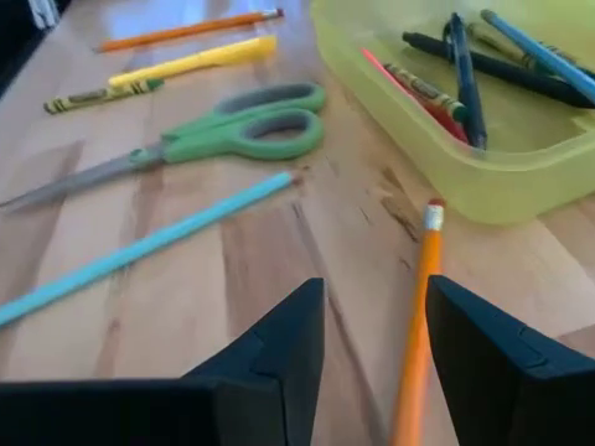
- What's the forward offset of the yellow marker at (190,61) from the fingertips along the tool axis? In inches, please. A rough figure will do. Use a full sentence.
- The along-axis distance from the fingertips to the yellow marker at (190,61) works out to 10 inches.
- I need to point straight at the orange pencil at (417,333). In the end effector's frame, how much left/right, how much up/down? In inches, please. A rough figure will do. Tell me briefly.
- Move the gripper 1 inch right and 1 inch down.
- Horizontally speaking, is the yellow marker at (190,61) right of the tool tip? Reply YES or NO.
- NO
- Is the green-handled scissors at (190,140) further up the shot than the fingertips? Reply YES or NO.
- YES.
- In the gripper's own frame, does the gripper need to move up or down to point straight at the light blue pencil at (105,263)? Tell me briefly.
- Move the gripper down.
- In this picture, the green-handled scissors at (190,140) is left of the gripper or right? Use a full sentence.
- From the hand's current position, the green-handled scissors at (190,140) is to the left.
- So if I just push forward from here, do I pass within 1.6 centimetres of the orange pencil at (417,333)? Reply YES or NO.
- NO
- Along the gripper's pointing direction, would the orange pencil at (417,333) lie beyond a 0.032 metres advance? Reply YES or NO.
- NO
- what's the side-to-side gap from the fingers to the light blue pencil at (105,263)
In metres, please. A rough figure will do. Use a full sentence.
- Taken left-right from the claw, the light blue pencil at (105,263) is located 0.12 metres left.
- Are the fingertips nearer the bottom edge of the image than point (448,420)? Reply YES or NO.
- NO.
